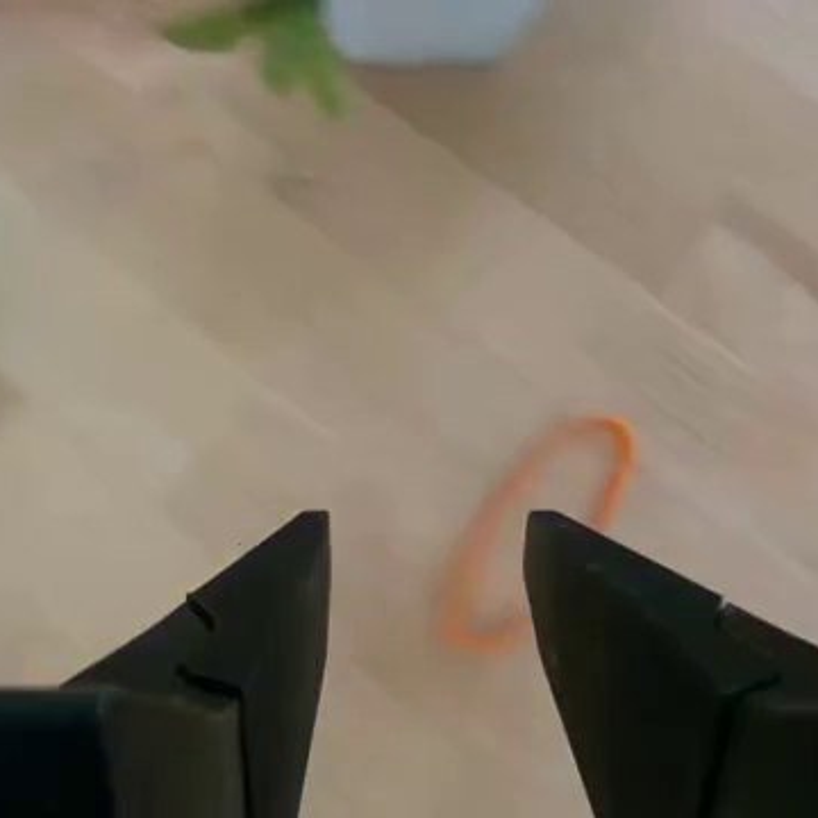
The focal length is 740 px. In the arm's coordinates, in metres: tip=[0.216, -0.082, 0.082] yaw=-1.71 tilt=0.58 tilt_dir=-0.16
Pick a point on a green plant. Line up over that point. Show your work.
Green plant: pixel (296, 55)
Going straight down, the gripper lands at: (384, 553)
Error right in the picture ≈ -0.021 m
Error up in the picture ≈ 0.093 m
Picture right, in the arm's axes = (cos(yaw), sin(yaw)) = (cos(-1.71), sin(-1.71)) = (-0.139, -0.990)
Picture up, in the arm's axes = (-sin(yaw), cos(yaw)) = (0.990, -0.139)
Move = error right * picture right + error up * picture up = -0.021 * (-0.139, -0.990) + 0.093 * (0.990, -0.139) = (0.095, 0.008) m
Target = tip + move = (0.216, -0.082) + (0.095, 0.008) = (0.311, -0.074) m
Length of the move = sqrt(0.095^2 + 0.008^2) = 0.095 m
Lined up before moving (within 0.02 m)? 0.095 >= 0.02, so no
